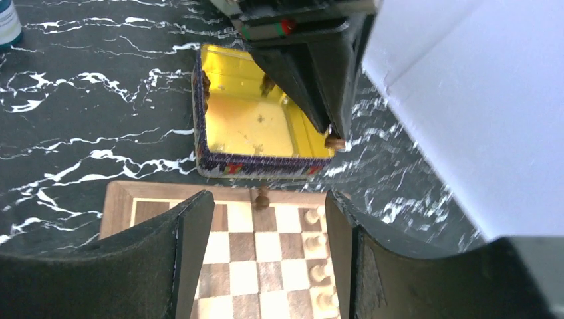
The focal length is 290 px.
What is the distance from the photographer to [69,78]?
1.087 ft

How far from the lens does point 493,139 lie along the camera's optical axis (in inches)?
19.17

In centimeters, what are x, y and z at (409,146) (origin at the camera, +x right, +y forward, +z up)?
(24.5, 55.5, 3.1)

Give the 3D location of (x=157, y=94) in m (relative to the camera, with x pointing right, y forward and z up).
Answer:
(-0.161, 0.372, 0.089)

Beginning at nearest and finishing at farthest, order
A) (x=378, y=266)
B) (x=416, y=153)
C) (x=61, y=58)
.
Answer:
(x=378, y=266), (x=61, y=58), (x=416, y=153)

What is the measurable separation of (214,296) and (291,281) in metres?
0.081

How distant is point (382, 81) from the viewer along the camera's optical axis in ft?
2.010

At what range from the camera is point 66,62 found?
33.9 cm

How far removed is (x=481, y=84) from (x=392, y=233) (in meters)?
0.518

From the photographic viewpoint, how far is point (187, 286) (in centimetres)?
10.3

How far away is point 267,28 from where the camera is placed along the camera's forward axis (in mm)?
145

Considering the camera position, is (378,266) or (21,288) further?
(378,266)

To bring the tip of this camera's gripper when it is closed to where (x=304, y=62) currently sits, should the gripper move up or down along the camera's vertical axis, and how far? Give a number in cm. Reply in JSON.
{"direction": "up", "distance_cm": 7.4}

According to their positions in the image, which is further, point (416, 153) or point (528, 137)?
point (416, 153)

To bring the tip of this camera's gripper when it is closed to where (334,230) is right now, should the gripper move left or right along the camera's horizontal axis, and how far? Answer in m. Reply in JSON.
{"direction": "right", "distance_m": 0.028}

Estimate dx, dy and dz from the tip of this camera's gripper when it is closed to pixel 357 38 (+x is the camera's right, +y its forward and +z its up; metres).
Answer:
(0.053, 0.024, 0.093)

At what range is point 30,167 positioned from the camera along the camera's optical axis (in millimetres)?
273

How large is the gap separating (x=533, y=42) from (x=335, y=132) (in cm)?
42.6

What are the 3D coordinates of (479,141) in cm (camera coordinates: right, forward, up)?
(34.8, 50.5, 3.7)

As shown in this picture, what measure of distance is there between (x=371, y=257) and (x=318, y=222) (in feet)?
0.944

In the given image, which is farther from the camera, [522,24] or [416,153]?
[416,153]

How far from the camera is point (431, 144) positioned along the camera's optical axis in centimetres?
56.9

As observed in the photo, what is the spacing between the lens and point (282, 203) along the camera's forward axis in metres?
0.343

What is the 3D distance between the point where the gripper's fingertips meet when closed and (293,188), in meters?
0.244

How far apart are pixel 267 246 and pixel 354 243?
0.237 m

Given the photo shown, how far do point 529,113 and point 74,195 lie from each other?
61.7cm

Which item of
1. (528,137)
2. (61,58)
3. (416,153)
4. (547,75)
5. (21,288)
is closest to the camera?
(21,288)
